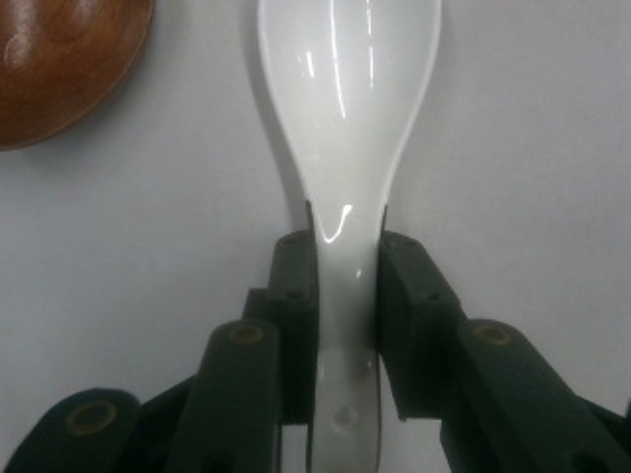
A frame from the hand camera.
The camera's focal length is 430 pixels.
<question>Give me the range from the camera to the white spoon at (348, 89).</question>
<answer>roughly 0.092 metres</answer>
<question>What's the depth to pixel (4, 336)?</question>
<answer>roughly 0.108 metres</answer>
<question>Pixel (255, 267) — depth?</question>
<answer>roughly 0.113 metres</answer>
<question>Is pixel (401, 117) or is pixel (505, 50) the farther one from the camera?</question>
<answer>pixel (505, 50)</answer>
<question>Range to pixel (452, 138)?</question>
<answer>roughly 0.117 metres</answer>
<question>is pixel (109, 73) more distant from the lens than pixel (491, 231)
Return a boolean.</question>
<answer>false</answer>
